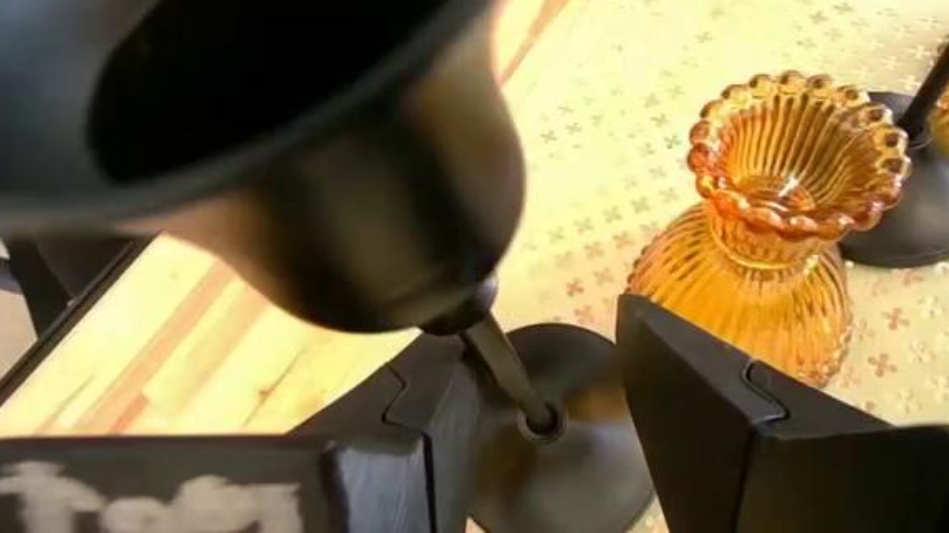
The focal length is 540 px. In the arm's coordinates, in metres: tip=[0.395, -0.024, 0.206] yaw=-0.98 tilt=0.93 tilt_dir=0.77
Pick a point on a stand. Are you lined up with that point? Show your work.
Stand: pixel (563, 474)
Spot straight below the gripper: (595, 399)
Error right in the picture ≈ -0.010 m
Error up in the picture ≈ -0.021 m
Picture right, in the arm's axes = (cos(yaw), sin(yaw)) = (cos(-0.98), sin(-0.98)) = (0.557, -0.830)
Picture up, in the arm's axes = (-sin(yaw), cos(yaw)) = (0.830, 0.557)
Move = error right × picture right + error up × picture up = -0.010 × (0.557, -0.830) + (-0.021) × (0.830, 0.557) = (-0.023, -0.003) m
Target = tip + move = (0.395, -0.024) + (-0.023, -0.003) = (0.372, -0.027) m
Length of the move = √((-0.023)² + (-0.003)²) = 0.023 m
Lined up (within 0.02 m)? 0.023 ≥ 0.02, so no
